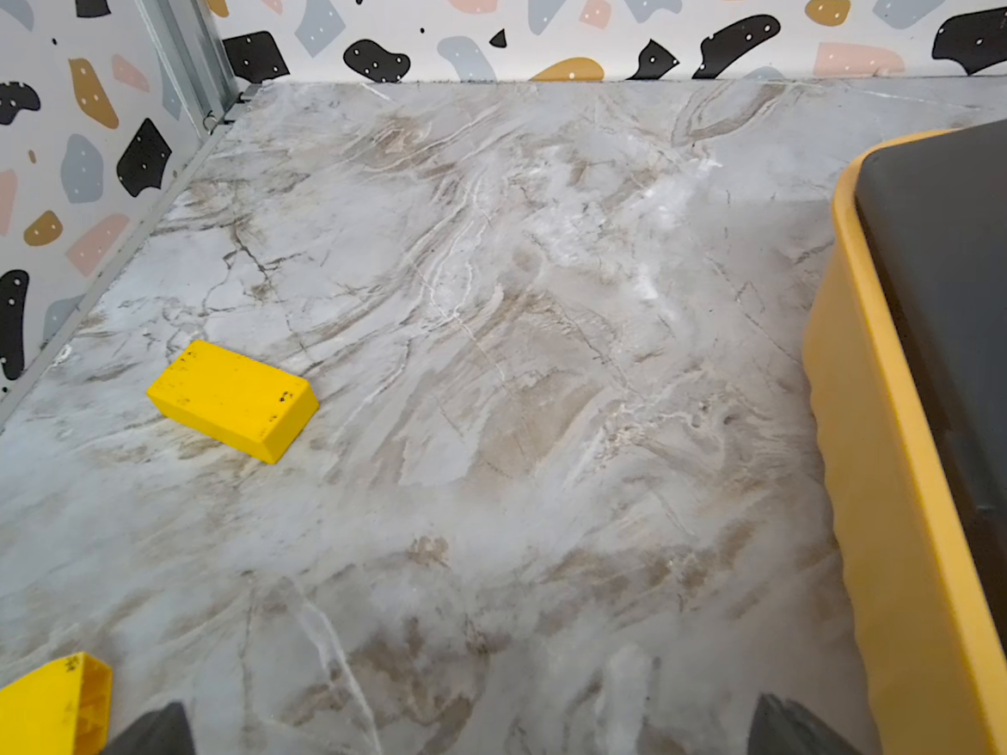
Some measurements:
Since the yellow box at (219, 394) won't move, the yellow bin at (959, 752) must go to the left in the image to meet it.
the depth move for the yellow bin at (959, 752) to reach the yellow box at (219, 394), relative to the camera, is farther
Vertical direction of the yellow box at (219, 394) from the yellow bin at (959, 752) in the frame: up
